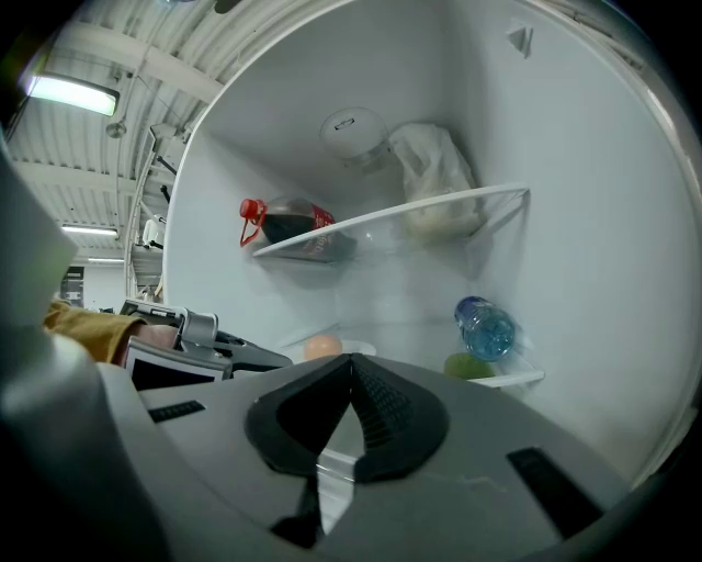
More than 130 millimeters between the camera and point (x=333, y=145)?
yes
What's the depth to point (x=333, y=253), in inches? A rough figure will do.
~16 inches
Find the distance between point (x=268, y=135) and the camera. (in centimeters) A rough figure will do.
~22 centimeters
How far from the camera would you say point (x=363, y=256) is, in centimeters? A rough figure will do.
~48 centimeters
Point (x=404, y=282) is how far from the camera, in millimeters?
~434 millimeters
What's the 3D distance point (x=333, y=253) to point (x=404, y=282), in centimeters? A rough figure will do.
~20 centimeters
